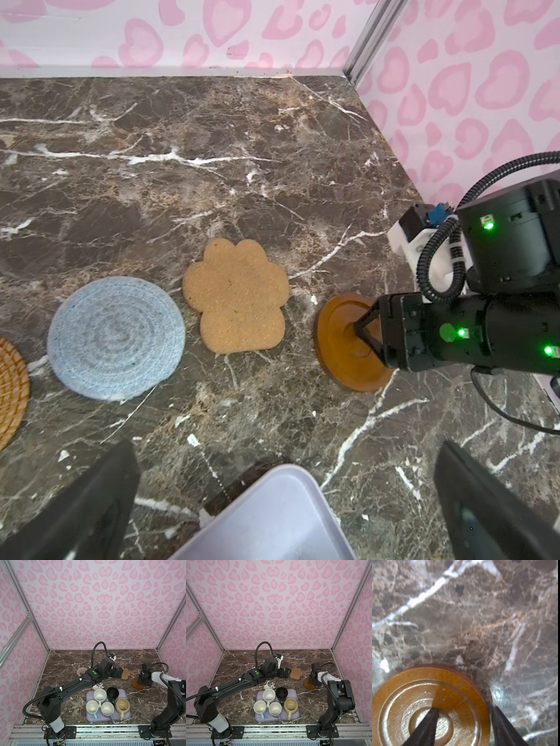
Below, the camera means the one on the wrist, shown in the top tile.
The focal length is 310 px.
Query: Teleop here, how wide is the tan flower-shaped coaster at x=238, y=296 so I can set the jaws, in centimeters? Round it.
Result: Just about 11cm.
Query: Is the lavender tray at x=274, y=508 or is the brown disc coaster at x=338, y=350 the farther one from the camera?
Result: The brown disc coaster is the more distant one.
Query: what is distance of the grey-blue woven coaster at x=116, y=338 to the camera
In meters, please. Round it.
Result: Maybe 0.28m.
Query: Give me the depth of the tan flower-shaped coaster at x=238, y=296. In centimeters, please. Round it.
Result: About 33cm from the camera.
